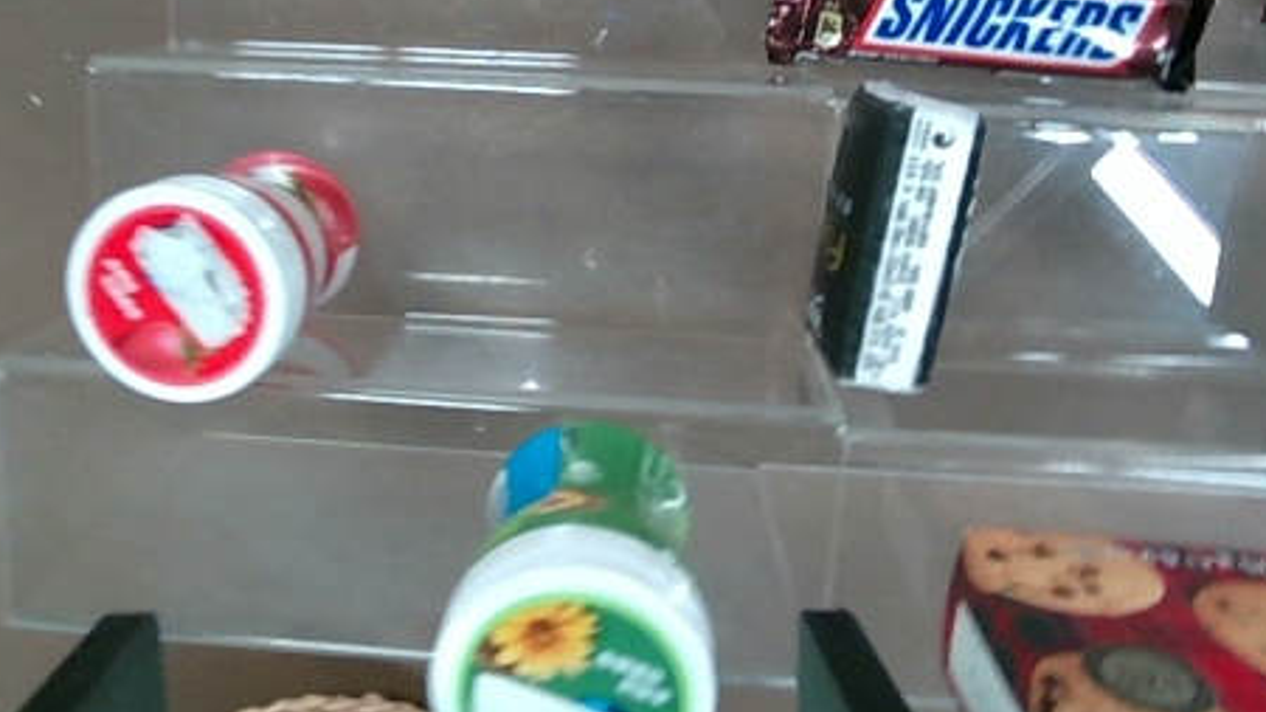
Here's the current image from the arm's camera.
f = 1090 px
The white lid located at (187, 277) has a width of 5.8 centimeters.
